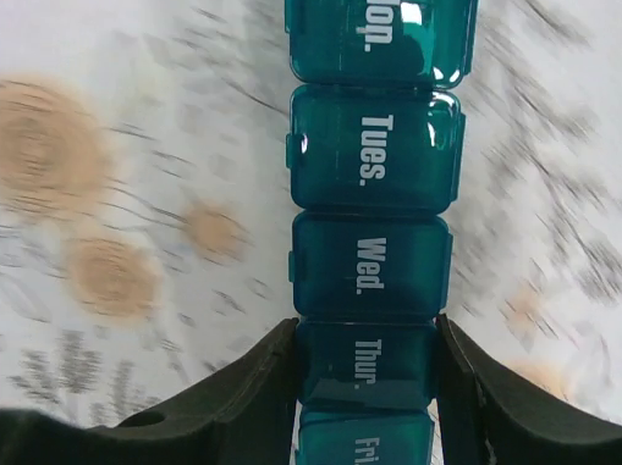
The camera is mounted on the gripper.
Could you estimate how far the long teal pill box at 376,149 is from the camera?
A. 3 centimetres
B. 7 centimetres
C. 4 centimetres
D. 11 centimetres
D
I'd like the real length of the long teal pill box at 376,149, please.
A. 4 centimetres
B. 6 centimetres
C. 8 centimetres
A
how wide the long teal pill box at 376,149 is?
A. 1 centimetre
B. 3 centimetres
B
